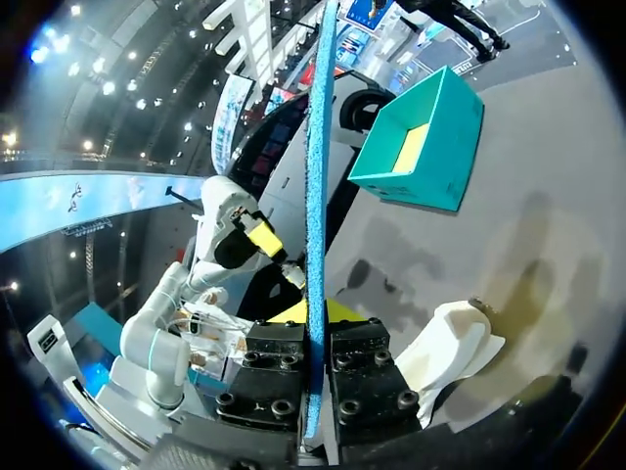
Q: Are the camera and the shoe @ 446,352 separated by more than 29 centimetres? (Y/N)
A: N
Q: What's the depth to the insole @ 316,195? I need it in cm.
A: 7.5
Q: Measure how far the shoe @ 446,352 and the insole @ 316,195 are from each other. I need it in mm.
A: 230
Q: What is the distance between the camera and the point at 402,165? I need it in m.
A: 0.625
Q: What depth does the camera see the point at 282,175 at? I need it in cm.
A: 247.0
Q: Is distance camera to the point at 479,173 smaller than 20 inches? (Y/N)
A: Y
